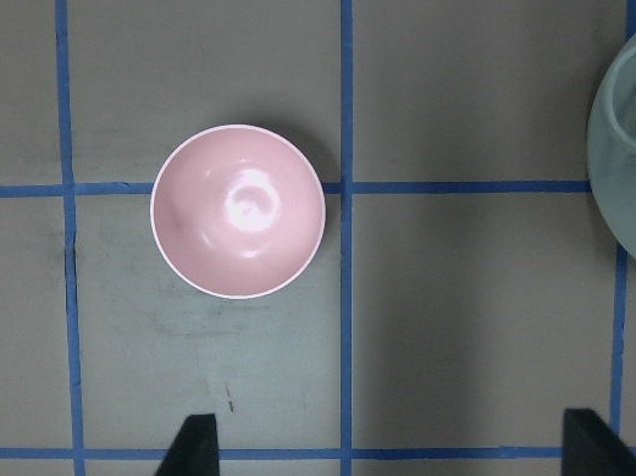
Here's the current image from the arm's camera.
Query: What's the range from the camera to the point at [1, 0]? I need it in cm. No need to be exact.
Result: 48 centimetres
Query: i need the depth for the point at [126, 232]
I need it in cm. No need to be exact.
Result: 50 centimetres
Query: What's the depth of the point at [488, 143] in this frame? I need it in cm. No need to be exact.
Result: 47 centimetres
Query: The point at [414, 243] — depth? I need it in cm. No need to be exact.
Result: 49 centimetres
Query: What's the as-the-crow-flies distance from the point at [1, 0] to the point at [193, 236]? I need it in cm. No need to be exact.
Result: 26 centimetres
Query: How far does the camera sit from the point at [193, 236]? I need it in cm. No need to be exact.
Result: 48 centimetres
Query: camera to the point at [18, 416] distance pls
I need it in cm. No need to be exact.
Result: 52 centimetres
